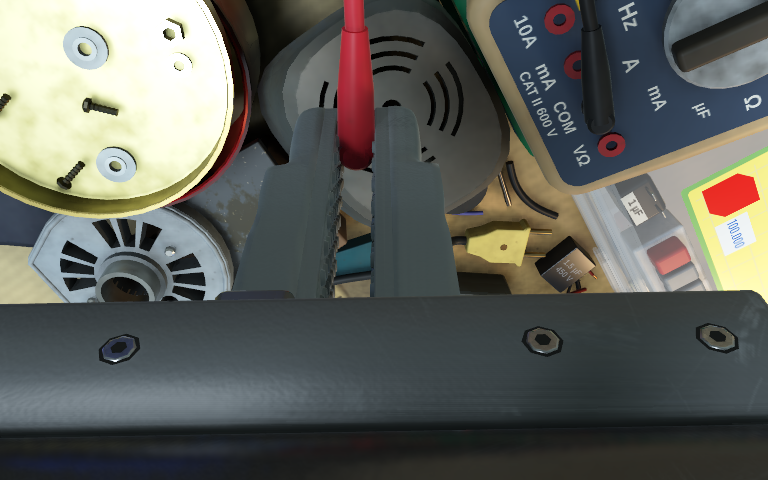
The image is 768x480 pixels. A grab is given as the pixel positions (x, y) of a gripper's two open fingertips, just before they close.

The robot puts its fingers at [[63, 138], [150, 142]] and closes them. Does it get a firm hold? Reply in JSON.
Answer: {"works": false, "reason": "misses"}

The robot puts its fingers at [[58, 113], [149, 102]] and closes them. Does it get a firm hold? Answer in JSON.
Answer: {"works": true}

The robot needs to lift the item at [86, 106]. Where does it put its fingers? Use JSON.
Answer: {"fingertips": [[99, 73], [107, 132]]}

